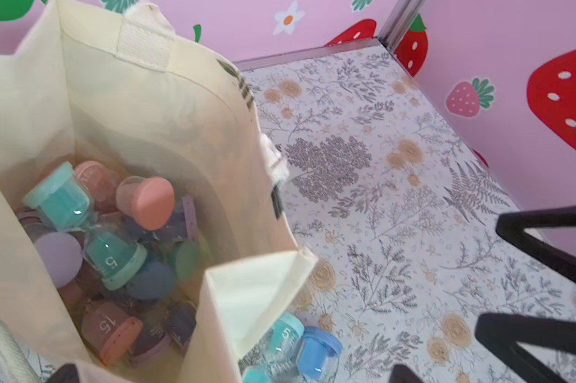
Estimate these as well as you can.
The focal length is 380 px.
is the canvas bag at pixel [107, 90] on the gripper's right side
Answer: no
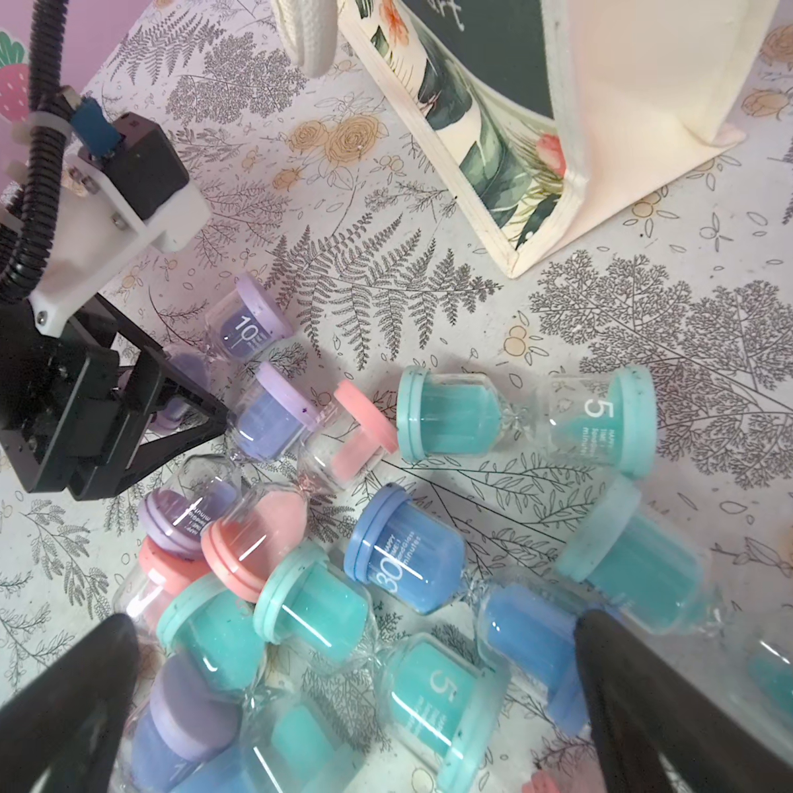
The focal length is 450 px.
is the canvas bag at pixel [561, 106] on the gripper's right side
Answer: yes
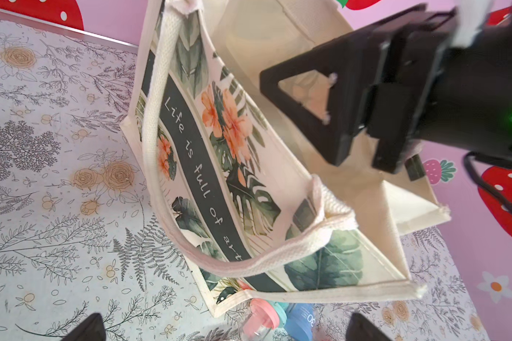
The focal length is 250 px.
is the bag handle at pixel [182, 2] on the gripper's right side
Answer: no
